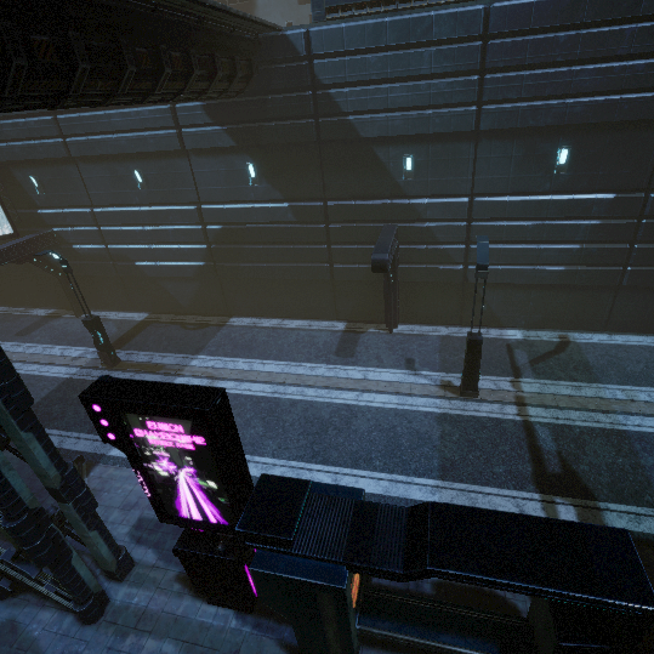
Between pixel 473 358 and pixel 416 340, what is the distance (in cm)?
446

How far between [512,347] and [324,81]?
42.2 feet

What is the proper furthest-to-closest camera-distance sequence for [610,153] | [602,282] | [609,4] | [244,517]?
[602,282]
[610,153]
[609,4]
[244,517]

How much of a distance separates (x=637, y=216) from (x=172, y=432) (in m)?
16.8

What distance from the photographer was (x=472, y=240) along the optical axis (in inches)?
617

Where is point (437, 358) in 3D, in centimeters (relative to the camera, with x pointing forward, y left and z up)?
(1609, -464, -130)

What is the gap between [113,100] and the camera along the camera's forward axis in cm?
899

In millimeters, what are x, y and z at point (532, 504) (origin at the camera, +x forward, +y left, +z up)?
(10255, -5483, -4713)

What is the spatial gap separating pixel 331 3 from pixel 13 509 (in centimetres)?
1660

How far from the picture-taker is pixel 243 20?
11975mm

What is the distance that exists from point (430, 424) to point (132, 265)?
55.8ft

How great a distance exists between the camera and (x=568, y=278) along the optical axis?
50.8 feet

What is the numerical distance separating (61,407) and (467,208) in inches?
707

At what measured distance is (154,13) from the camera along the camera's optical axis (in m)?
8.82

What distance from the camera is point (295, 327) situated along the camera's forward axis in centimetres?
1948

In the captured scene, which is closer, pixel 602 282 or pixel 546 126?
pixel 546 126

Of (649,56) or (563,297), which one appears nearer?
(649,56)

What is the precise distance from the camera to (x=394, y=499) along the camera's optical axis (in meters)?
10.8

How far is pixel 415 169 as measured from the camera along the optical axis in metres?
15.0

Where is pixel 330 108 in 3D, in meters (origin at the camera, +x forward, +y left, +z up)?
(14.47, -0.16, 8.25)

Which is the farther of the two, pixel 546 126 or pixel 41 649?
pixel 546 126

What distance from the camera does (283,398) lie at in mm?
14946

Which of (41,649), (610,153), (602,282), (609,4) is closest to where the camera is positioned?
(41,649)
